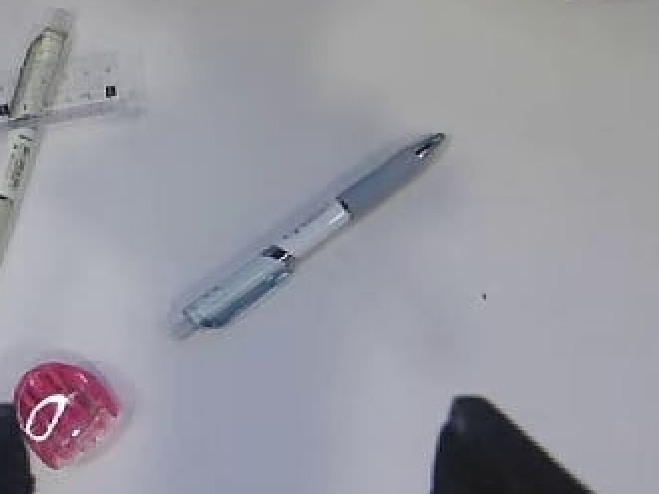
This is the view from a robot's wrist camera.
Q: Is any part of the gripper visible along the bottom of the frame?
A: Yes, dark gripper parts show at the bottom edge.
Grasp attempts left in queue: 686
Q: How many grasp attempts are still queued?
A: 686 grasp attempts
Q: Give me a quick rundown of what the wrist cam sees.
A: A pale, mostly bare surface with a few stationery items on it. A pen lies diagonally near the middle, a shiny pink-red translucent item sits at lower left, and another pen with a clear ruler-like strip is at upper left. Dark gripper tips poke in at the bottom.
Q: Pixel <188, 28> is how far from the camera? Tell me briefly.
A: Along the camera's viewing axis, pixel <188, 28> is 455 mm out.
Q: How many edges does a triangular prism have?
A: A triangular prism has nine edges.
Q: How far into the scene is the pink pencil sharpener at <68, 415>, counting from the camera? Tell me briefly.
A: From the lens, the pink pencil sharpener at <68, 415> is about 398 mm away.
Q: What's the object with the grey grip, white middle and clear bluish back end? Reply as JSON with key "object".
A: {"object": "pen"}
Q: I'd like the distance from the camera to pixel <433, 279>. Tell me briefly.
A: The distance from the camera to pixel <433, 279> is 429 mm.
